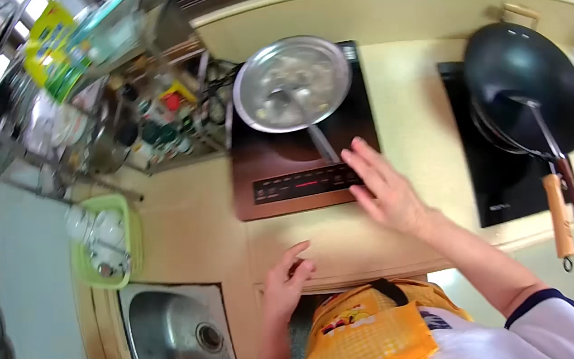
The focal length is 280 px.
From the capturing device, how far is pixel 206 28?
0.669 m

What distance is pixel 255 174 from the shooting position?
1.886ft

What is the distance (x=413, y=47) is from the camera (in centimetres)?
60.9

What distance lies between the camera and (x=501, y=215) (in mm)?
599

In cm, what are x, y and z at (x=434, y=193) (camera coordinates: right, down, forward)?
(30.4, 3.1, 52.0)

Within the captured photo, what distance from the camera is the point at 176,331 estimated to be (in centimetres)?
80.2

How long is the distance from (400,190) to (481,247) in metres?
0.141

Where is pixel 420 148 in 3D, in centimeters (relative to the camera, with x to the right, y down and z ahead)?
(29.0, -7.0, 56.2)

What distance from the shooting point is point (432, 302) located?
0.366 m

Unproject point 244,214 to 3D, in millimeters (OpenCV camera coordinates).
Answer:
(-90, 70, 570)

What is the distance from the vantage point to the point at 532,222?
0.450m

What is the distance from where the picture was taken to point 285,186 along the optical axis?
1.806 ft

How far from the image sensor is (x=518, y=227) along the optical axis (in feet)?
1.512

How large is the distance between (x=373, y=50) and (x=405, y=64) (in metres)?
0.089

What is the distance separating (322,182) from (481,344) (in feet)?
1.328
